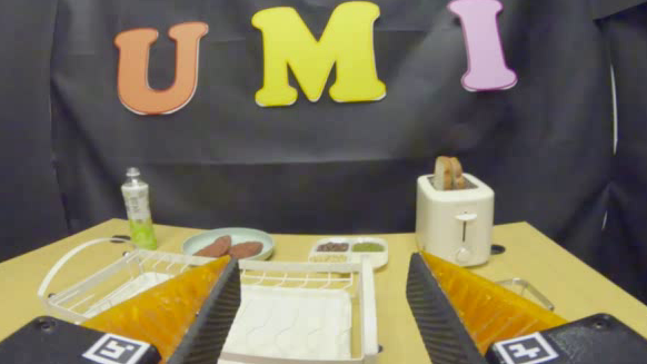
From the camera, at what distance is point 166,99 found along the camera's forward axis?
0.91 metres

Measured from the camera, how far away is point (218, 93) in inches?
35.71

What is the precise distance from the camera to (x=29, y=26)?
72.2cm

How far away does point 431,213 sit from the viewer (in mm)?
603

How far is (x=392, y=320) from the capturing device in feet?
1.46

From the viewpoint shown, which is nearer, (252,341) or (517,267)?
(252,341)

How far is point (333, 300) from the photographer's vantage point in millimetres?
502

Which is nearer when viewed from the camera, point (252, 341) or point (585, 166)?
point (252, 341)

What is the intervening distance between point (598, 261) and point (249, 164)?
3.802 ft

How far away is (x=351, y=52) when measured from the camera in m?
0.88

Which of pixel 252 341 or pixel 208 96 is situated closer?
pixel 252 341

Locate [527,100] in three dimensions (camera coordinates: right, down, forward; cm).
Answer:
(56.3, -23.2, 84.7)

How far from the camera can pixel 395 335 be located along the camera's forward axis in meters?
0.41

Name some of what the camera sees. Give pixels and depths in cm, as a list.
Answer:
- rack [317,324]: 44.0 cm

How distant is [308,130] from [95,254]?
0.62 m

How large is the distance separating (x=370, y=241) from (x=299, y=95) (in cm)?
45.4

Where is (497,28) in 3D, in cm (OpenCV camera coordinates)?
(48.6, -46.4, 81.6)

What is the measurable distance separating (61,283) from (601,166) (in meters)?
1.36
